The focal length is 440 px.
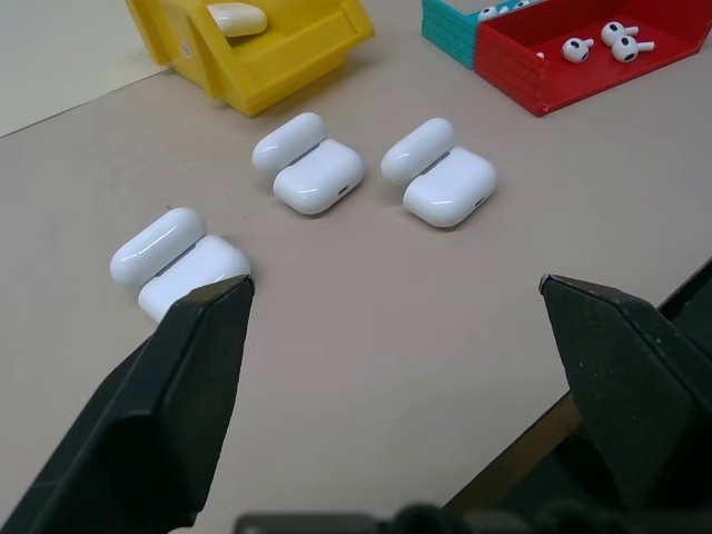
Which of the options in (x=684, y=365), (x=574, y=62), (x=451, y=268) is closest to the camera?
(x=684, y=365)

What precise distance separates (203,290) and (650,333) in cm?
7.9

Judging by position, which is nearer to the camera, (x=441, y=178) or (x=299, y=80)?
(x=441, y=178)

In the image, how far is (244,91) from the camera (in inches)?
10.84

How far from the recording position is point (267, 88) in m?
0.285

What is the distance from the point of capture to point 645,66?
29.1 centimetres

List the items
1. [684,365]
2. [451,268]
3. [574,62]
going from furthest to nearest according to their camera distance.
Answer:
[574,62] → [451,268] → [684,365]

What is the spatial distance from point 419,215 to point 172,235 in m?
0.121

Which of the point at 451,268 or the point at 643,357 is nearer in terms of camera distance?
the point at 643,357

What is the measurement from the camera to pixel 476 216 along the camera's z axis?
224 mm

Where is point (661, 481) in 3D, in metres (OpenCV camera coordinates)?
(0.045, 0.031, 0.063)

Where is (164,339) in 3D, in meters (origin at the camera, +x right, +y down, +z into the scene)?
(-0.030, 0.011, 0.068)

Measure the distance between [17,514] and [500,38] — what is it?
12.42 inches

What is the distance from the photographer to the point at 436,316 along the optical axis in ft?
0.627

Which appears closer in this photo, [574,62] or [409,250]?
[409,250]

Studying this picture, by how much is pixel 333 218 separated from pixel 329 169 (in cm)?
2.6

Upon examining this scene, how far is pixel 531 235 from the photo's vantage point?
213mm

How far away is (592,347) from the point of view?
0.081m

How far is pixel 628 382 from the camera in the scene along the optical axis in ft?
0.231

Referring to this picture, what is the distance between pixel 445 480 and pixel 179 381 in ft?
0.397

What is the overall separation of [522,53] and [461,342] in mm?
192

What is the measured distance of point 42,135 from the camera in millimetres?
312

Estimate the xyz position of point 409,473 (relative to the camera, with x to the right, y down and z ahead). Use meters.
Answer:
(0.019, 0.072, 0.153)
